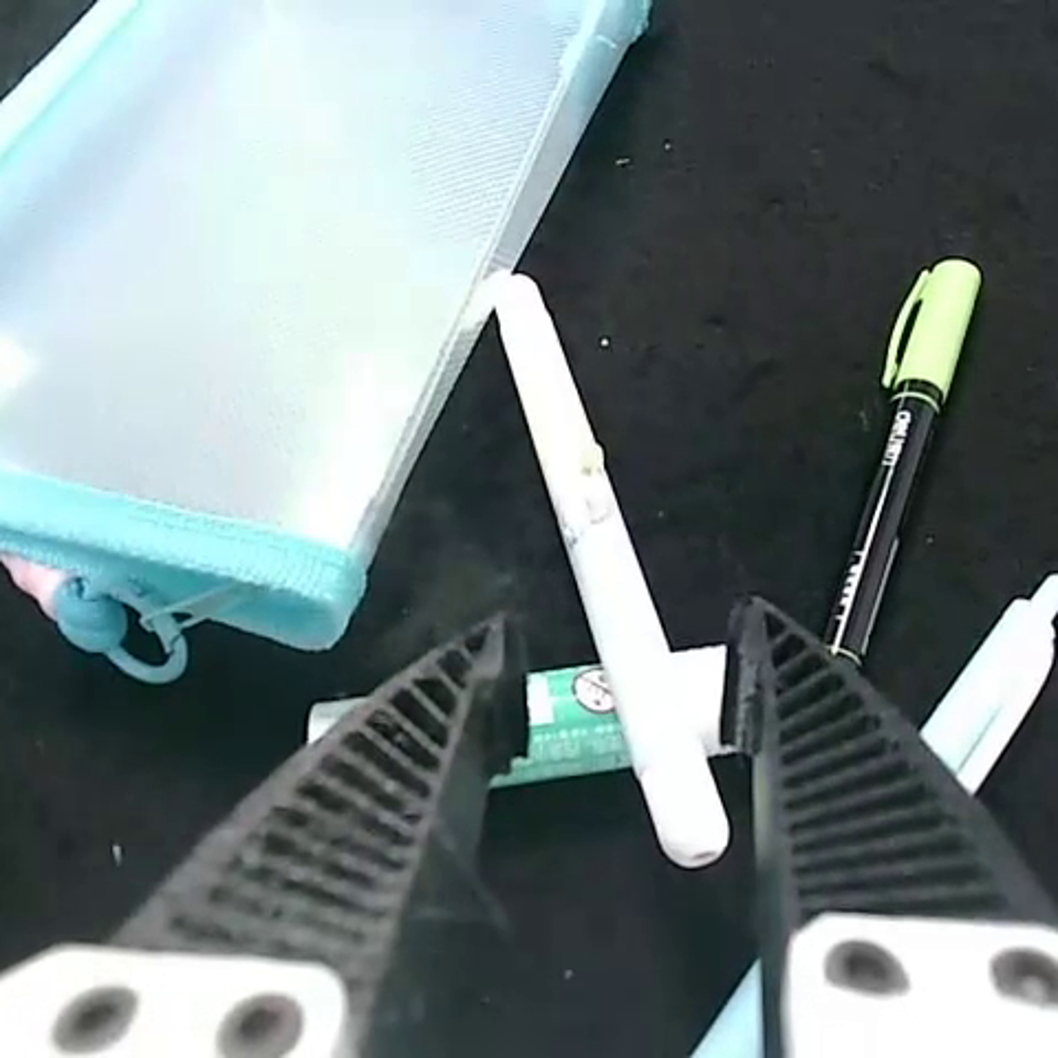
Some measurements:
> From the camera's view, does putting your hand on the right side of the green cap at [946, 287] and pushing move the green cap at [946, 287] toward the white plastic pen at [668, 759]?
yes
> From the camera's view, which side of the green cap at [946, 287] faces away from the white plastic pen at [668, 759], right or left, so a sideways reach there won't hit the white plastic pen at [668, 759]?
right
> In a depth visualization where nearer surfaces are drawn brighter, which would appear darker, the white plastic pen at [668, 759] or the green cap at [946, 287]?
the green cap
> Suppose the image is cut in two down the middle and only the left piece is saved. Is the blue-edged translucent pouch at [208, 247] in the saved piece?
yes
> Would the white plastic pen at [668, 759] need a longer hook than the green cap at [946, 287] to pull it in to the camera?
no
